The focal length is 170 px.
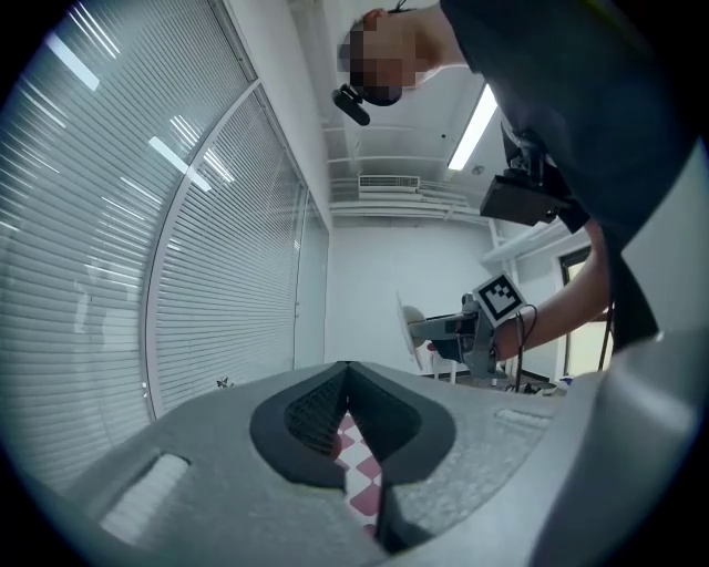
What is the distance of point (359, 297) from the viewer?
254.7 centimetres

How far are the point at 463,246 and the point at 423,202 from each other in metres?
1.061

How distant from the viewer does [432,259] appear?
2.609 meters

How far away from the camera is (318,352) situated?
6.588ft

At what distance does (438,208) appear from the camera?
2.557 metres

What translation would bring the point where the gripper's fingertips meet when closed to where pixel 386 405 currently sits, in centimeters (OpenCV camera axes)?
(0.8, 0.6, -4.1)

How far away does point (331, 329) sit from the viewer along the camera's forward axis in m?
2.454

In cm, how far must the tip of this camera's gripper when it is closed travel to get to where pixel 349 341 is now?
246.0

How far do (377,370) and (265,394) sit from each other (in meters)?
0.062

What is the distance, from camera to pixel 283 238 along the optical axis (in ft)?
4.053

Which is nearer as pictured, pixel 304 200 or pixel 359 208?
pixel 304 200

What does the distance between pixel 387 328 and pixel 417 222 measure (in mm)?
1897

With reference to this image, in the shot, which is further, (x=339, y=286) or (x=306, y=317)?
(x=339, y=286)

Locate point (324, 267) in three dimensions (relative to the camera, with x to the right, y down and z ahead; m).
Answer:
(-0.429, -0.215, 2.508)

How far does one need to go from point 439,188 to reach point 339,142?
5.953 feet

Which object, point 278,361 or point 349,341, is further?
point 349,341

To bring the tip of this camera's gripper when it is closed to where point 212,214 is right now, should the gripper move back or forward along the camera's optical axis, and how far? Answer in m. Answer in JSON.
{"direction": "forward", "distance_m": 0.435}

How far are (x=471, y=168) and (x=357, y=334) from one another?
11.005 ft

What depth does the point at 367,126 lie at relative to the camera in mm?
1827

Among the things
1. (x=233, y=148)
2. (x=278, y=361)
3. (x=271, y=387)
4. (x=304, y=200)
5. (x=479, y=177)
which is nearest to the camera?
(x=271, y=387)

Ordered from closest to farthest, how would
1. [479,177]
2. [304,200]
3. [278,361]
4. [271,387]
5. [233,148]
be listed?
[271,387] < [233,148] < [278,361] < [304,200] < [479,177]

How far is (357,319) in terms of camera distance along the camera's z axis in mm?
2481

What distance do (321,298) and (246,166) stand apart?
1.820m

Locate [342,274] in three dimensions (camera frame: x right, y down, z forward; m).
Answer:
(-0.149, -0.118, 2.628)

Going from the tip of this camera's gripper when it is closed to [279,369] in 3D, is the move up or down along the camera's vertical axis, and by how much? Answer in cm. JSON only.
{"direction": "down", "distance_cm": 57.2}

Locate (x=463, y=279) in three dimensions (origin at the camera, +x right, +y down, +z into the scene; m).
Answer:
(1.874, -0.032, 2.514)

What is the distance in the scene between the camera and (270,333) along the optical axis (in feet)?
3.283
